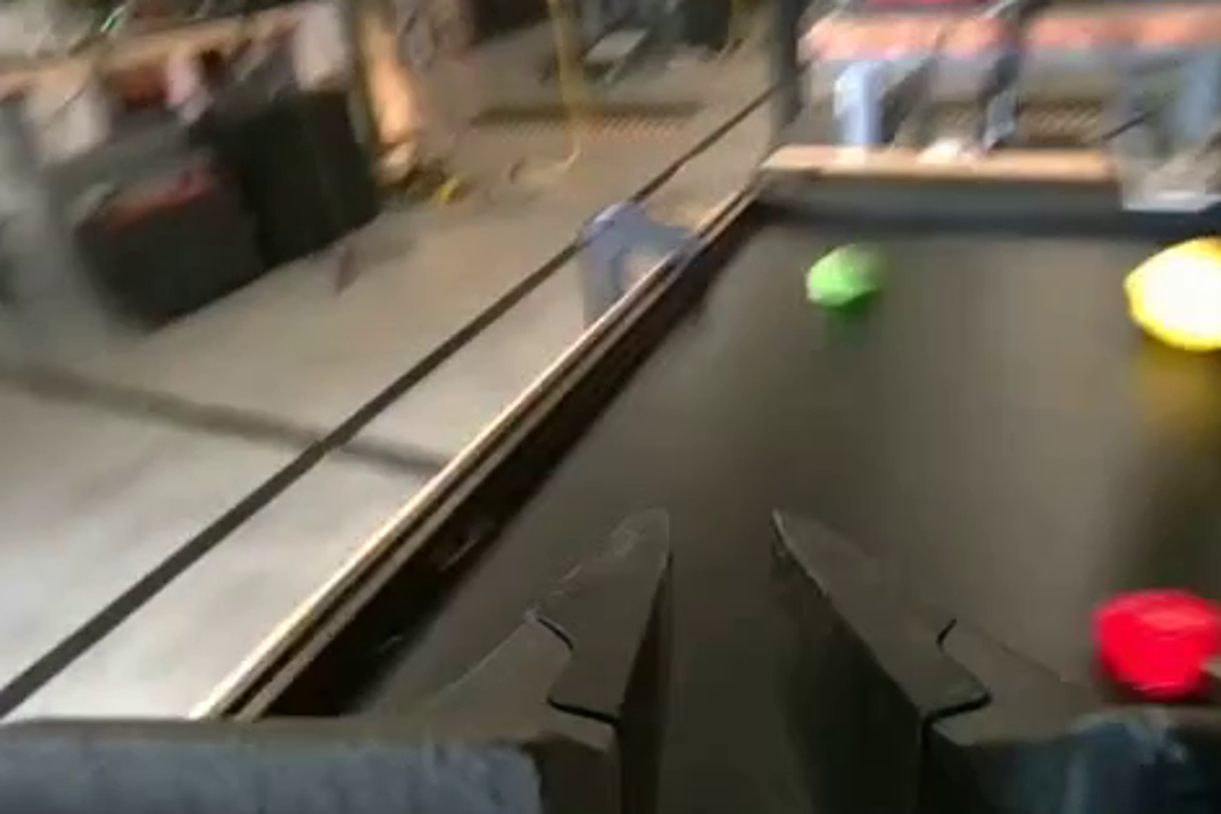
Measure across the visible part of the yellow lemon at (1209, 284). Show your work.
Actual span ≈ 5.8 cm
Edge pixels: (1209, 239), (1209, 348)
Apparent span = 348 - 239 = 109 px
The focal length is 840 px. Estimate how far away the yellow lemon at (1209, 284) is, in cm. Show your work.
Depth = focal length · actual span / apparent span = 840 · 5.8 / 109 = 44.7 cm
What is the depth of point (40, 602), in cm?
167.8
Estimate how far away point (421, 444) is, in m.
2.031
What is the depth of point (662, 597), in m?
0.081
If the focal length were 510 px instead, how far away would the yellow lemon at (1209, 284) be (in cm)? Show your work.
Depth = focal length · actual span / apparent span = 510 · 5.8 / 109 = 27.1 cm
